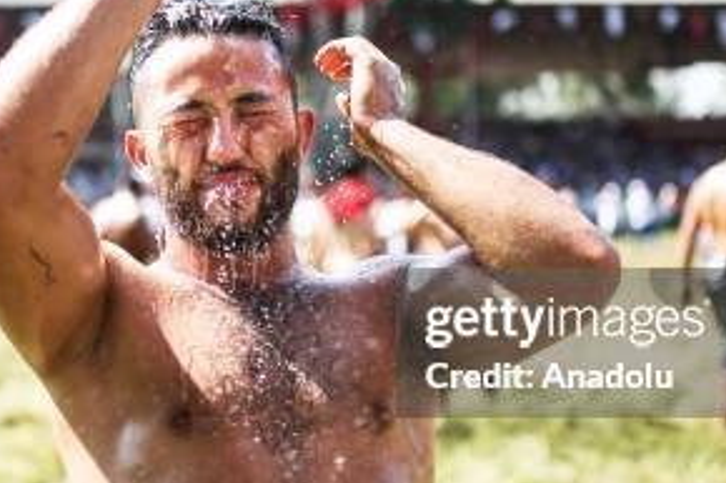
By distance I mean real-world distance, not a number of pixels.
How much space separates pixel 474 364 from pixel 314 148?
578 millimetres

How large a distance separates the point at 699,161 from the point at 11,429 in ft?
99.8

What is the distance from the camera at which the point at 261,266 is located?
2071 millimetres

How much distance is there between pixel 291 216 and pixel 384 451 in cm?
43

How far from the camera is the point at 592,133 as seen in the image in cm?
3743

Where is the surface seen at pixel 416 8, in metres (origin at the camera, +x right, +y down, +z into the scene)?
(1.37, -5.93, 30.07)

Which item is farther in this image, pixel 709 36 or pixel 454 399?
pixel 709 36

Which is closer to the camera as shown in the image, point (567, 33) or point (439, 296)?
point (439, 296)

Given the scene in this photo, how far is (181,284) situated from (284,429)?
1.07 ft

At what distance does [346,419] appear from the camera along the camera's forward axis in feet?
6.57

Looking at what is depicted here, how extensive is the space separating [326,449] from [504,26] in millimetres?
29540

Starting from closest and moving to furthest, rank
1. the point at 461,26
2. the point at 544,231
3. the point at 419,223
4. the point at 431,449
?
the point at 544,231, the point at 431,449, the point at 419,223, the point at 461,26

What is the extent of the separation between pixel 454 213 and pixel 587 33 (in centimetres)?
3036

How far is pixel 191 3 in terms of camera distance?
2006 mm

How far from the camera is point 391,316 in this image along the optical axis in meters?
2.15

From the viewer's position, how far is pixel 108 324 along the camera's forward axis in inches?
79.3

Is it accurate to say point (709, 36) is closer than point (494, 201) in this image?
No

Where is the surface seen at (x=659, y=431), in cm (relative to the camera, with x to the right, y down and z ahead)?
(183, 118, 763)

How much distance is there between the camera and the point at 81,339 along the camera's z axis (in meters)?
1.97

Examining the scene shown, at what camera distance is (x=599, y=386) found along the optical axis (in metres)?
2.33

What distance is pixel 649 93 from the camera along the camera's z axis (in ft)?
187

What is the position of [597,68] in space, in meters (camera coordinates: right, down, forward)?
(6.27, -4.66, 32.28)

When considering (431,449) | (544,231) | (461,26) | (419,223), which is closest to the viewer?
(544,231)
